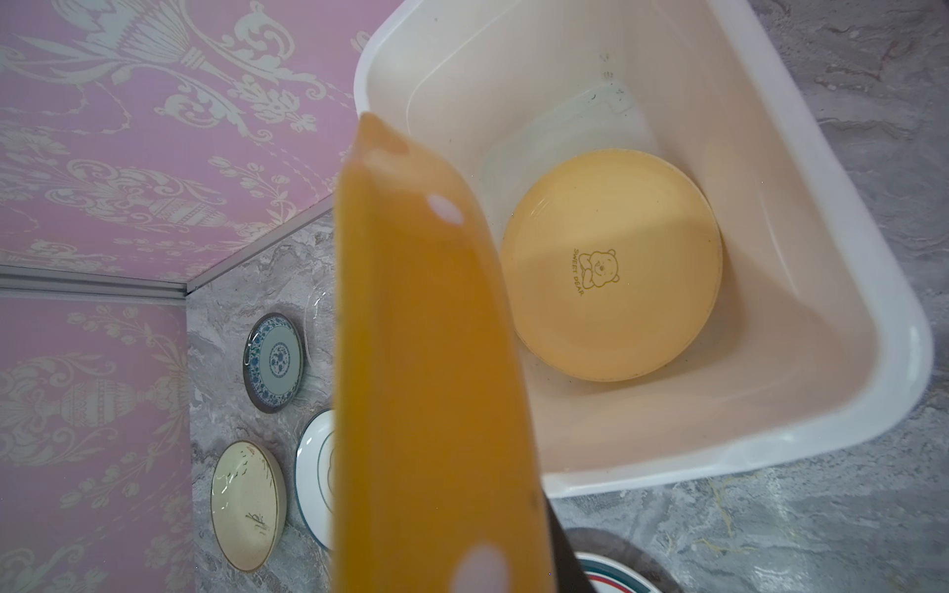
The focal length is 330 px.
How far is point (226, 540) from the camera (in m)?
0.543
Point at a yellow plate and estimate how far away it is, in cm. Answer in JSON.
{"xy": [611, 248], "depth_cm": 30.7}
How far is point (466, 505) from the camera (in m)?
0.072
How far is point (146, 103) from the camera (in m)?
0.344
